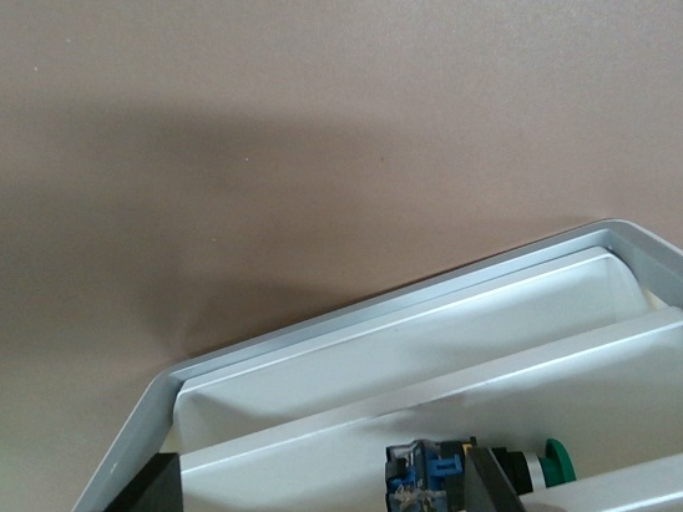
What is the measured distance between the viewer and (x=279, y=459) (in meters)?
0.21

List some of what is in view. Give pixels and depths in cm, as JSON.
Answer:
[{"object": "green-capped button", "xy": [441, 469], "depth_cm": 18.2}]

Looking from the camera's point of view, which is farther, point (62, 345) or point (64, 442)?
point (64, 442)

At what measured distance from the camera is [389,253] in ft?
0.88

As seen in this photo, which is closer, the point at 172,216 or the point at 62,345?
the point at 172,216

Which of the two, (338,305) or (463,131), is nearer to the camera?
(463,131)

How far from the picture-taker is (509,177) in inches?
9.77

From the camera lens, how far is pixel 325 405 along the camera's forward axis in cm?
26.5

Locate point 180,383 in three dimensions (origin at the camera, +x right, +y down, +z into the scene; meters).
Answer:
(-0.096, 0.076, 0.288)

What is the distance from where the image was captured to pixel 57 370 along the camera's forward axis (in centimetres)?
30.9

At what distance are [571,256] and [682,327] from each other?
0.246ft

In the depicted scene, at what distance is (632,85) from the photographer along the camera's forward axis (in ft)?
0.75

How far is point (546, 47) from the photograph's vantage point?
0.732ft

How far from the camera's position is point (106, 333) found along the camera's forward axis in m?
0.30

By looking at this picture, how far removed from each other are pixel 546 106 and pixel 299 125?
0.395 feet

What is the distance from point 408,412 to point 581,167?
0.505ft

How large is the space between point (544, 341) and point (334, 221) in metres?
0.13

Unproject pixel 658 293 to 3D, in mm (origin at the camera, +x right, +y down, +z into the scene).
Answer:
(137, 16, 203)
